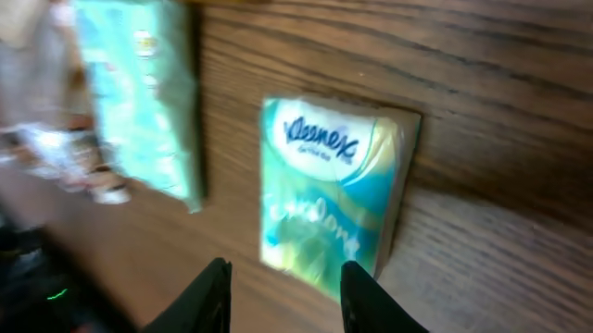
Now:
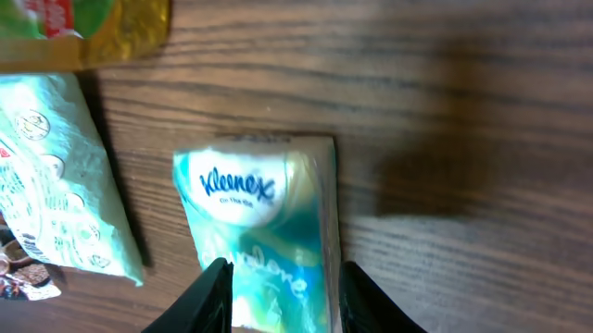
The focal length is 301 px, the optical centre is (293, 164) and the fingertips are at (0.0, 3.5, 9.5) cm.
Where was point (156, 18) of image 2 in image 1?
out of view
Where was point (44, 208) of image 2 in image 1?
[135, 124]
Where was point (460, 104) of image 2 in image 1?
[574, 107]
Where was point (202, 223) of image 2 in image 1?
[275, 166]
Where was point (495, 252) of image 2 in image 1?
[559, 269]
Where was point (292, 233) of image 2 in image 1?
[361, 194]
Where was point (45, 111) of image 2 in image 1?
[158, 35]
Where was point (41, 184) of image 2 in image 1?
[137, 102]
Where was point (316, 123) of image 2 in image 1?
[407, 98]
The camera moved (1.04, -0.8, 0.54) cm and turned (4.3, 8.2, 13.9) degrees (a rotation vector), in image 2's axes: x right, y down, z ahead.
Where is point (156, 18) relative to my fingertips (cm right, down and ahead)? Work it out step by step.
Match in image 1: out of view, so can't triangulate
Depth ≈ 10.7 cm
Right of the camera = (x - centre x) · depth / focal length = (156 - 293) · 10.7 / 301 = -4.9 cm
Down from the camera = (y - centre y) · depth / focal length = (18 - 164) · 10.7 / 301 = -5.2 cm
Offset = (right, down, depth) - fingertips = (-4.9, -5.2, 10.7) - (0.0, 3.5, 9.5) = (-4.9, -8.7, 1.2) cm
Would the fingertips close on that exact spot? no
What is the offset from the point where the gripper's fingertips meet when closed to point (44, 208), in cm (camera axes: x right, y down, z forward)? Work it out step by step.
Match in image 1: (135, 124)
Lens distortion: small
Without the rotation = (135, 124) rotated by (-4.3, -8.2, -13.9) degrees = (73, 192)
Parallax in x = 73 - 44 = 29 px
Pixels from centre = 73 - 293 = -220 px
Depth = (focal length · move right - pixels from centre · move ahead) / parallax = (301 · 1.04 - (-220) · 0.54) / 29 = (313.04 - (-118.8)) / 29 = 431.84 / 29 = 14.9 cm
Right of the camera ≈ -12.5 cm
Down from the camera ≈ 2.2 cm
Offset = (right, down, depth) - fingertips = (-12.5, 2.2, 14.9) - (0.0, 3.5, 9.5) = (-12.5, -1.3, 5.4) cm
Would the fingertips close on that exact spot? no
